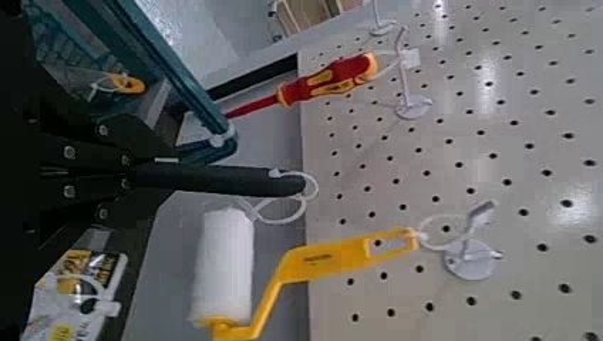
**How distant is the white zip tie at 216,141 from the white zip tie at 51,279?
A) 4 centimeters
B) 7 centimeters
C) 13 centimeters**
C

